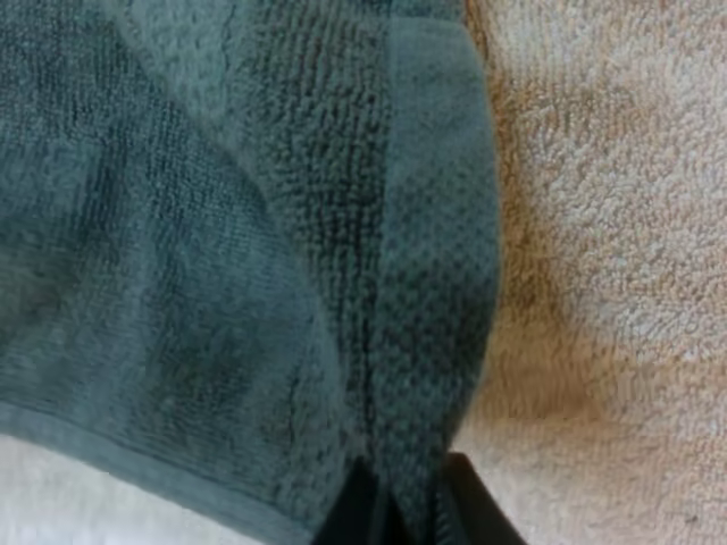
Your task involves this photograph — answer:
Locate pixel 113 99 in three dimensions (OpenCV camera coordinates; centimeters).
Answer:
(-5.9, -4.2, 15.8)

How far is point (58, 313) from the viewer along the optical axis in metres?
0.165

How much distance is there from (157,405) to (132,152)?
0.058m

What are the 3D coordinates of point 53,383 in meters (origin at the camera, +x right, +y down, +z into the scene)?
(-0.075, 0.024, 0.164)

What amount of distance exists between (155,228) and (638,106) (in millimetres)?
114

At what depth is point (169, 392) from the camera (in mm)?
157

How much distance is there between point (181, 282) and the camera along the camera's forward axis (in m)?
0.160

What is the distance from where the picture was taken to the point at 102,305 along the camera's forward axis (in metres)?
0.164

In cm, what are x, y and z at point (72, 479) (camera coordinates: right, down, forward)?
(-7.6, 5.0, 17.6)

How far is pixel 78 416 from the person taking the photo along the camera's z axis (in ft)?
0.531

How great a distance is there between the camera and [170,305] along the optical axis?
0.525 feet

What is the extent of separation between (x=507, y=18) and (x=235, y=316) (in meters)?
0.104

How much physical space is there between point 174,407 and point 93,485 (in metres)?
0.040

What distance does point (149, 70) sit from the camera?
154mm

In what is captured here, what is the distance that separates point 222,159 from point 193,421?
0.058 m

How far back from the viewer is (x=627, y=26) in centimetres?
18.0

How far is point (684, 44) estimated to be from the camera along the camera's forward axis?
0.177m

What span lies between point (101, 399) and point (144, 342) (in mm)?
16
